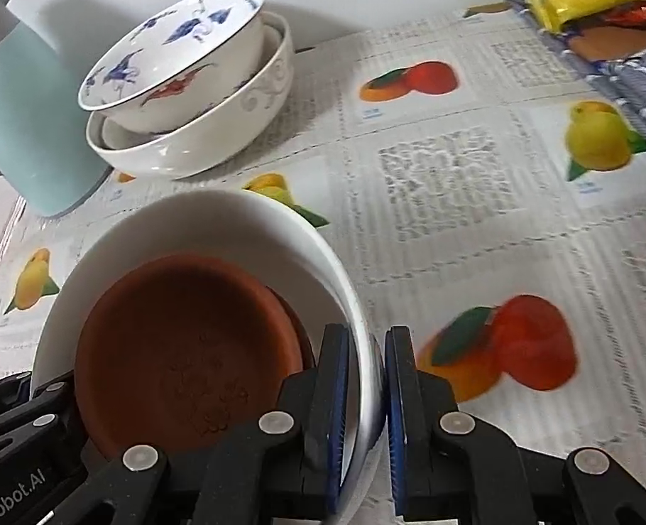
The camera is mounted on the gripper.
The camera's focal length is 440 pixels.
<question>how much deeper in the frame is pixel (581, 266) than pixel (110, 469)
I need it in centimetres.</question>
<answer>14.1</answer>
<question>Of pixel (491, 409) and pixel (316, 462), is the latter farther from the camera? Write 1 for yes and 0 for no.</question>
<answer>0</answer>
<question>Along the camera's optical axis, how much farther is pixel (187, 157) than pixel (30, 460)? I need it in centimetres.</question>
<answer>21.0</answer>
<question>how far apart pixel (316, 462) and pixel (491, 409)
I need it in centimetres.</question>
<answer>14.4</answer>
